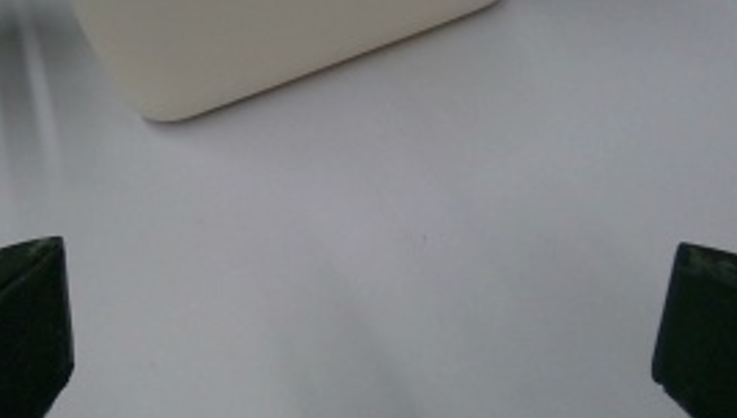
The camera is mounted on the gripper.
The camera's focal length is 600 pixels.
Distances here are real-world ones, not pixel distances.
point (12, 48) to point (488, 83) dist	12.1in
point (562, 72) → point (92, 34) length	9.4in
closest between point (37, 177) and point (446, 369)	point (446, 369)
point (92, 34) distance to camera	10.4in
